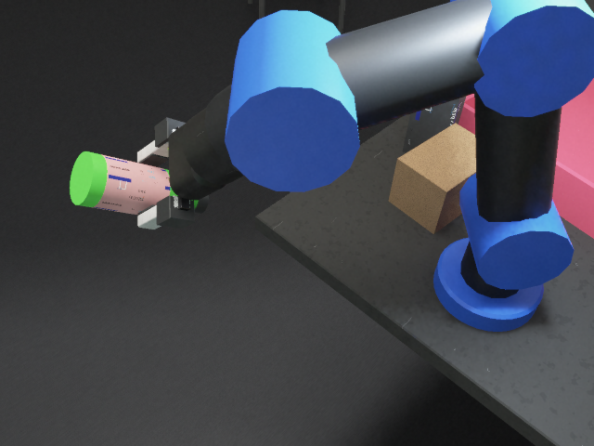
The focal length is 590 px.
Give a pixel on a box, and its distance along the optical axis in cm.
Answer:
(434, 177), 81.1 cm

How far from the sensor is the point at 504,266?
66.5 centimetres

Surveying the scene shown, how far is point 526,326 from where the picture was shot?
29.61 inches

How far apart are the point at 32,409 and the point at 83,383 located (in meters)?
0.13

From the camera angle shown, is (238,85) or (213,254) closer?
(238,85)

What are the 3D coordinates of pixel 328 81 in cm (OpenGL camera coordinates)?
(2.3, 10.4, -43.3)

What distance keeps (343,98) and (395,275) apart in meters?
0.41

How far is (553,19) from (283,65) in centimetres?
20.9

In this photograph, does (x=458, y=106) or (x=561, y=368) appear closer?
(x=561, y=368)

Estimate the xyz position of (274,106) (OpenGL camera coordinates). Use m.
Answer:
(-0.016, 0.084, -0.427)

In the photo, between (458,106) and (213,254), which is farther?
(213,254)

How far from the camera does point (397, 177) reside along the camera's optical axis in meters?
0.86

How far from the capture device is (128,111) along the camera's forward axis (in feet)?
7.81

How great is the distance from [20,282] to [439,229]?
1.40m

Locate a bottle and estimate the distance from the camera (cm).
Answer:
(121, 184), 60.6 cm

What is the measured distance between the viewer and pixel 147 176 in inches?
24.75

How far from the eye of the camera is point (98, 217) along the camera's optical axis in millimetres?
1971

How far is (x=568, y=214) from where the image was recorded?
0.88 m

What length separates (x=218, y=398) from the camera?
154.7 centimetres
